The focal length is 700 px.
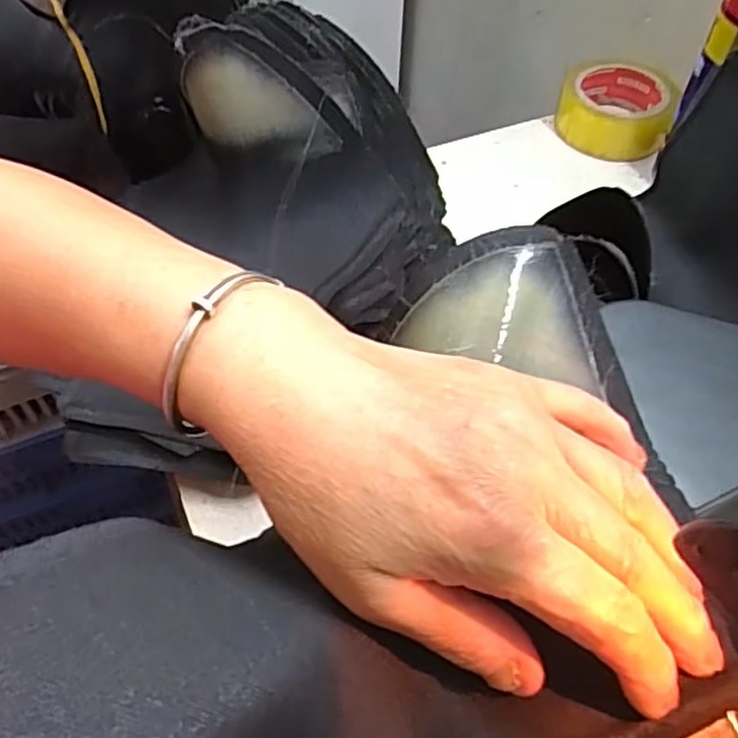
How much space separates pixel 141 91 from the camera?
21.31 inches

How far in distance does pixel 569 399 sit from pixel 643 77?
55.3 centimetres

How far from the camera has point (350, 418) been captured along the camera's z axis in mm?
197

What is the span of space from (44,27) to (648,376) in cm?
45.9

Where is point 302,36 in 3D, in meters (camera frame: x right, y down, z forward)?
(-0.041, -0.206, 0.431)

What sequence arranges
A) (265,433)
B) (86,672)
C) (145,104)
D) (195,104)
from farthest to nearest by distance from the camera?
(145,104)
(195,104)
(265,433)
(86,672)

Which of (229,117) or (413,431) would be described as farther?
(229,117)

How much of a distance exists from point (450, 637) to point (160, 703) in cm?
7.9

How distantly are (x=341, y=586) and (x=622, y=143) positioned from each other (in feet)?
1.867

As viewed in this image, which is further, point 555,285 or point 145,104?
point 145,104

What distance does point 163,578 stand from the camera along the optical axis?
0.667 ft

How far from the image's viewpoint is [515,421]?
20.1 centimetres

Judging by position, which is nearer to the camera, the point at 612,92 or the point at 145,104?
the point at 145,104

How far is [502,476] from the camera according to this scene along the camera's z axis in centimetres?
18.8

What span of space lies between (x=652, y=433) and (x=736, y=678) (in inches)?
3.61

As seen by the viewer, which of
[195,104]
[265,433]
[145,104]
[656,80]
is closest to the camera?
[265,433]

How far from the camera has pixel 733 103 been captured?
464mm

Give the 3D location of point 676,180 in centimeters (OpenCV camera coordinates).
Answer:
(22.7, -13.9, 50.7)

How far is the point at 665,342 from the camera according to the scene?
0.288 m

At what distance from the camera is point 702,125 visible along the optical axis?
486mm

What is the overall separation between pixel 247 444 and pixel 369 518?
4.2cm

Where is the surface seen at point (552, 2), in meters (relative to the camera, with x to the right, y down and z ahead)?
(0.208, -0.415, 0.780)

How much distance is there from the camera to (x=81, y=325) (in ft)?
0.759
